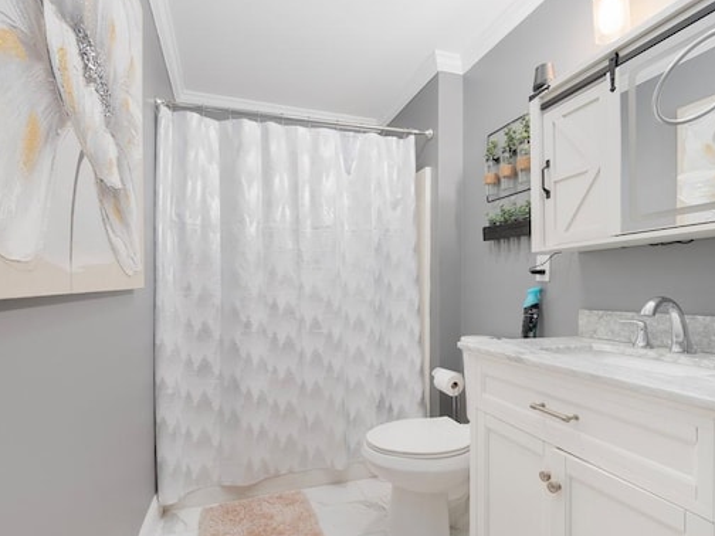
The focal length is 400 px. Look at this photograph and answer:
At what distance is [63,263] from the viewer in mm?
706

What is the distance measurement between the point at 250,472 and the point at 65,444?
4.56 feet

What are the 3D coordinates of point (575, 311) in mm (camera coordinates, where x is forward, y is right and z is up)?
(1628, 844, -167)

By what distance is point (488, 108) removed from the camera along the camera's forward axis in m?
2.13

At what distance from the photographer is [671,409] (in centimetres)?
81

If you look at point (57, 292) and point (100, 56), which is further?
point (100, 56)

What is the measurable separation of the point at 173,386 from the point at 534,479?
1548 mm

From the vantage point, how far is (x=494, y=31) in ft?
6.65

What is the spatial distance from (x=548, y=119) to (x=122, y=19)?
1.47 meters

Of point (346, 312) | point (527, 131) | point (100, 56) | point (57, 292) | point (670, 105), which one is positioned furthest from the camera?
point (346, 312)

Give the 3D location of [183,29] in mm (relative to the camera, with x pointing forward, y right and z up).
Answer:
(1976, -886, 1217)

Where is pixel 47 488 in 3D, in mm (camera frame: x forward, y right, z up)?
(749, -596, -423)

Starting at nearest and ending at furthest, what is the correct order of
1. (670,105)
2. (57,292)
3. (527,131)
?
(57,292)
(670,105)
(527,131)

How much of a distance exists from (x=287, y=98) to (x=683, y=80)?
7.18 feet

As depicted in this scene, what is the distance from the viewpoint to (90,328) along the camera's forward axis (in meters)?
0.99

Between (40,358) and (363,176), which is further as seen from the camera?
(363,176)

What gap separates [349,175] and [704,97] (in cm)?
150

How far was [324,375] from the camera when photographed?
7.11 feet

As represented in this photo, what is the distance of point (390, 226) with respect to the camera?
7.61ft

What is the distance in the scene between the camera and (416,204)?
8.03 feet

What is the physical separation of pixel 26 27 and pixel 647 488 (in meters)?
1.38

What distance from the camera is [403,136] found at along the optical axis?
2589 mm

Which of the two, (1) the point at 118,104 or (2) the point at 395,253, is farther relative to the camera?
(2) the point at 395,253
